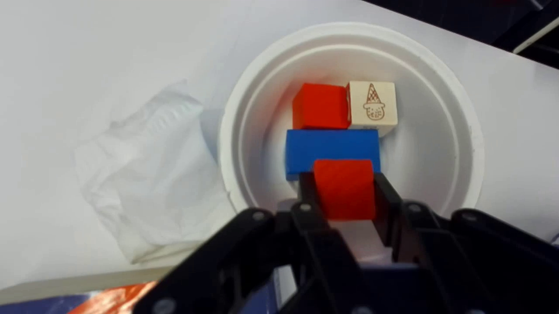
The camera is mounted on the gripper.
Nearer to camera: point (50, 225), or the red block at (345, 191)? the red block at (345, 191)
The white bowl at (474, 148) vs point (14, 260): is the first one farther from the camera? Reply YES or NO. NO
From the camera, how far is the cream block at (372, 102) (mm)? 215 millimeters
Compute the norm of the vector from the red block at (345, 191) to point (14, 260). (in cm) 24.4 centimeters
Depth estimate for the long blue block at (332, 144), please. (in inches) 8.3 inches
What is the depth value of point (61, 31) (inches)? 10.3 inches
